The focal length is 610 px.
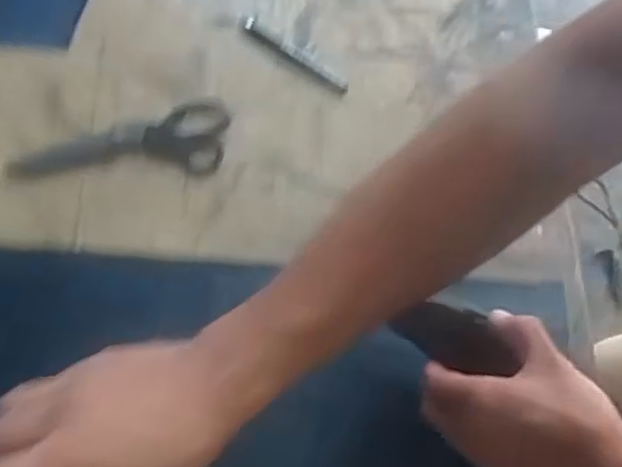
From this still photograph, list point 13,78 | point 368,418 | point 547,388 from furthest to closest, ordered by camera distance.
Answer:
1. point 13,78
2. point 368,418
3. point 547,388

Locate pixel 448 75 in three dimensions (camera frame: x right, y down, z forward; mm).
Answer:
(135, -155, 599)

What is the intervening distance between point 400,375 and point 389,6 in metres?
0.377

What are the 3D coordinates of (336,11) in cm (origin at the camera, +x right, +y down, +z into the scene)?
(2.6, -23.0, 63.1)

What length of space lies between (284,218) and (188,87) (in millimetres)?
169

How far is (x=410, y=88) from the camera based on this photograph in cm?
59.3

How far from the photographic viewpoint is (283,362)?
322mm

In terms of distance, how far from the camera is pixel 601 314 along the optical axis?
1457 mm

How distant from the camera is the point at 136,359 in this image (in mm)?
333

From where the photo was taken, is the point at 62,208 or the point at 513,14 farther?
the point at 513,14

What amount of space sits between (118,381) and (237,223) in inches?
9.11

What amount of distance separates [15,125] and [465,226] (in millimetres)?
455

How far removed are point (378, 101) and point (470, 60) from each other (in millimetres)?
106

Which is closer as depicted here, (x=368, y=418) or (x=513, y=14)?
(x=368, y=418)

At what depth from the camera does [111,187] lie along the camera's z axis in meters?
0.541

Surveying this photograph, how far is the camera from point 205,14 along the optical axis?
63.3 cm

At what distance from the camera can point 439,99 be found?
0.594 meters

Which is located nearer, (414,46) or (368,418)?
(368,418)

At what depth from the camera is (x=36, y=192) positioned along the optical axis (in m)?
0.547

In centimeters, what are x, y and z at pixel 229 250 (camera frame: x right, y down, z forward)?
(-7.0, 1.4, 52.7)

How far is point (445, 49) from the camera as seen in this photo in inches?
24.24

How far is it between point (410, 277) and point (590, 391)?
150mm

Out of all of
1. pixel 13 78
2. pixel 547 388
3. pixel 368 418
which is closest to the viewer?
pixel 547 388
